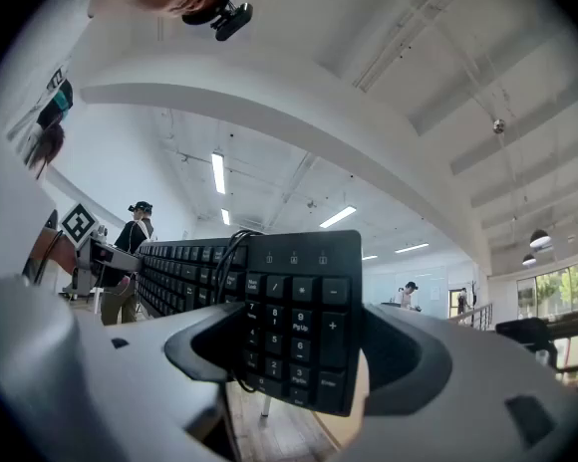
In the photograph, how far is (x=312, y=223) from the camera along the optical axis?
5.44m

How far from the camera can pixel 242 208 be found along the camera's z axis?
484.8 centimetres

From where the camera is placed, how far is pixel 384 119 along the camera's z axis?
1237 millimetres

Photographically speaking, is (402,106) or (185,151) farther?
(185,151)

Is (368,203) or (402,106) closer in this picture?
(402,106)

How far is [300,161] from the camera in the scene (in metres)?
2.70

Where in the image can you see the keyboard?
(297,315)

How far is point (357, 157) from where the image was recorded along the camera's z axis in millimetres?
967

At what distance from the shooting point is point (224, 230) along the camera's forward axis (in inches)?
236.02

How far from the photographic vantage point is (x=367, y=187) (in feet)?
10.48

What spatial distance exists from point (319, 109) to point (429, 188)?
4.524ft

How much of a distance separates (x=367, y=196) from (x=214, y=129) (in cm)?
369.0

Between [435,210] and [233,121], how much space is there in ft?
6.76

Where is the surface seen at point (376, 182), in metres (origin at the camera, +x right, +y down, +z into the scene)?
(0.740, -0.419, 1.124)

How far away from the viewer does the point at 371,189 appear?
126.85 inches

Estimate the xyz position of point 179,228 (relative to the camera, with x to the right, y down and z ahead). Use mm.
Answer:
(-3615, -85, 4442)

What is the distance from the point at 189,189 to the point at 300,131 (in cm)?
461.9

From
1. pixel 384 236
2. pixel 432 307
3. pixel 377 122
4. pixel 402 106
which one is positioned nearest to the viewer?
pixel 377 122
